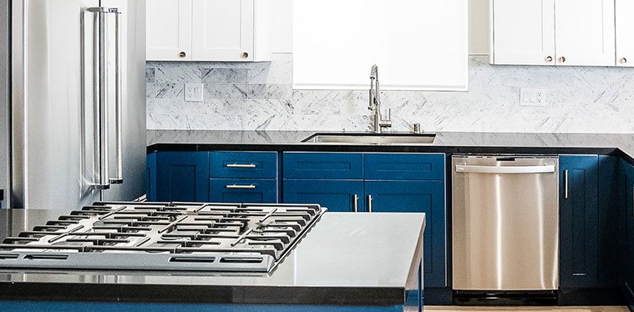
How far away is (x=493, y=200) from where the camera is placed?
162 inches

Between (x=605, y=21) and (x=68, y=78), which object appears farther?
(x=605, y=21)

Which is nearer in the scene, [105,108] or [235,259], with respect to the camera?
[235,259]

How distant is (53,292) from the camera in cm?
155

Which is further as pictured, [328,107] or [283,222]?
[328,107]

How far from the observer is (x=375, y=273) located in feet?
5.14

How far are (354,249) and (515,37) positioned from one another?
10.0ft

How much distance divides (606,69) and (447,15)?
1.03 m

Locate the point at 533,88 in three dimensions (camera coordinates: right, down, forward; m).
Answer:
(1.33, -0.42, 4.78)

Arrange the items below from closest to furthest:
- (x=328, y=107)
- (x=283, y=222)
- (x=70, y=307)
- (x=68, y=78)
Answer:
(x=70, y=307)
(x=283, y=222)
(x=68, y=78)
(x=328, y=107)

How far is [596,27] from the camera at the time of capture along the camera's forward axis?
4.43 m

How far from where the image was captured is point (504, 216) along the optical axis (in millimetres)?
4110

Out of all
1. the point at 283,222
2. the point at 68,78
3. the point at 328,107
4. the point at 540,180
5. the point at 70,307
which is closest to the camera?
the point at 70,307

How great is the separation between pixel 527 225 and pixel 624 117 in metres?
1.19

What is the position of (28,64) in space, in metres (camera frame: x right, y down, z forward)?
(-1.02, -0.33, 2.91)

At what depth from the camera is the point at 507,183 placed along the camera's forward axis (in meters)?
4.09

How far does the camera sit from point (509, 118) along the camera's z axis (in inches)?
189

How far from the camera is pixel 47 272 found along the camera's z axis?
5.30ft

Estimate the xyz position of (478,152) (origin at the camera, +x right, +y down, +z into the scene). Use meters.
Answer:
(0.86, -0.02, 4.15)

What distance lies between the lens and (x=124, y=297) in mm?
1537

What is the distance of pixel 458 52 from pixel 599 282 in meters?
1.63

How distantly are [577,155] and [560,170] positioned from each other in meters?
0.12

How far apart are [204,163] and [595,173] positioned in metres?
2.08
